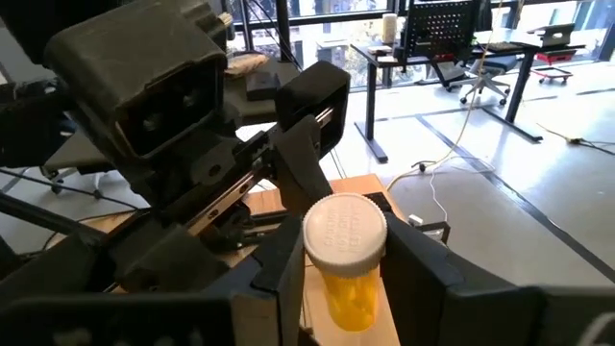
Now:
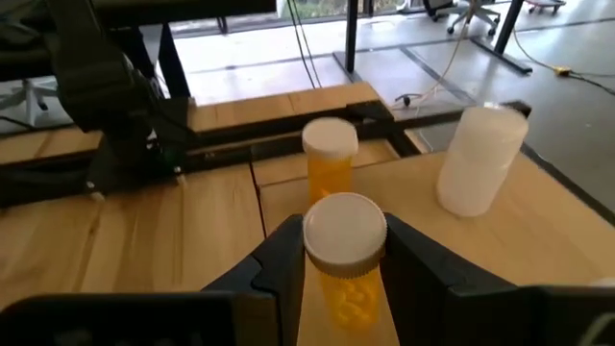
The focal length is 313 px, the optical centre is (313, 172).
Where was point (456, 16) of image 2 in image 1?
[469, 87]
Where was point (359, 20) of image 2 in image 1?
[378, 91]
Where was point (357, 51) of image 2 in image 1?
[377, 120]
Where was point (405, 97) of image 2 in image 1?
[421, 164]
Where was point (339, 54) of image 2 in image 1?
[360, 124]
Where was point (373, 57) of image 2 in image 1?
[391, 125]
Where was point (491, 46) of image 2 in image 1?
[502, 115]
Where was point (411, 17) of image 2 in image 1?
[427, 88]
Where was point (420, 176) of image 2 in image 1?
hidden
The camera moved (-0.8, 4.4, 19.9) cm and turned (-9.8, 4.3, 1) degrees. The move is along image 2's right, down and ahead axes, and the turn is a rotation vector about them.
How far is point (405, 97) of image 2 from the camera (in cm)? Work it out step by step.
Same point in image 1: (421, 164)
Lens distortion: small
Corrected for the turn = (421, 164) rotated by (9.8, -4.3, -1) degrees = (396, 109)
Shift in y = 109 - 97 = 12 px
Pixels from centre = 109 - 172 = -63 px
Depth = (focal length * move down - pixels from centre * move ahead) / shift = (313 * 4.4 - (-63) * 19.9) / 12 = (1377.2 - (-1253.7)) / 12 = 2630.9 / 12 = 219.2 cm
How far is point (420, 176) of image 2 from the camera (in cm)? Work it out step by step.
Same point in image 1: hidden, so can't triangulate
Depth by eye ≈ 21.4 cm
